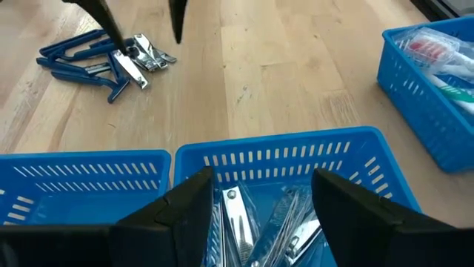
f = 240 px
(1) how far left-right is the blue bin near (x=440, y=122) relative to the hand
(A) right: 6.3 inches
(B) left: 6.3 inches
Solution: A
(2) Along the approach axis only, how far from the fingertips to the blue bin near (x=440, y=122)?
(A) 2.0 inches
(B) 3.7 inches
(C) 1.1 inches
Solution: B
